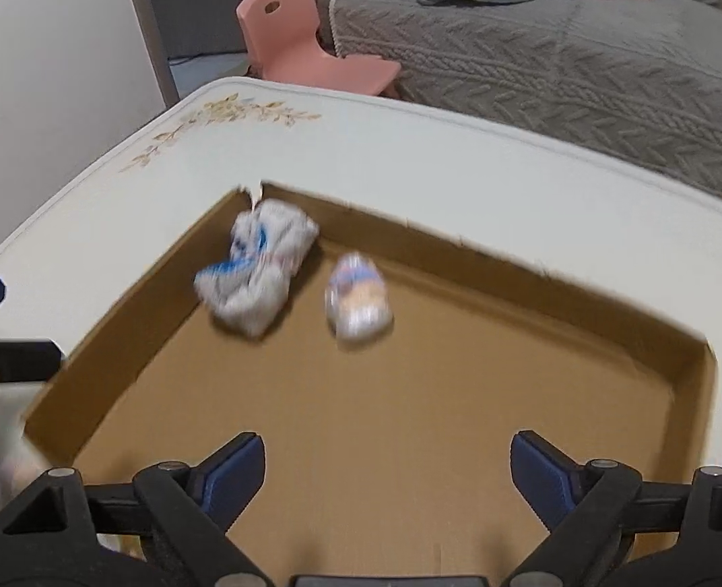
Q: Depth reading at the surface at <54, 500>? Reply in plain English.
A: Roughly 2.9 inches from the viewpoint.
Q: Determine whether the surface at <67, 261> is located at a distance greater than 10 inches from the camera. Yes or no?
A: yes
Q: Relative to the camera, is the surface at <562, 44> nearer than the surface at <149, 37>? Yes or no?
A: yes
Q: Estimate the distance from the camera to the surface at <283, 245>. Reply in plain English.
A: Approximately 12.4 inches.
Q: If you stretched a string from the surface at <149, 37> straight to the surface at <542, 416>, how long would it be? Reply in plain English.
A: roughly 60.9 inches
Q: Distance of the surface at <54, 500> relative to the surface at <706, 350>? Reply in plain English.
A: About 11.0 inches, straight-line.
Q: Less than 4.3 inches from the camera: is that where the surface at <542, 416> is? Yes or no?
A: no
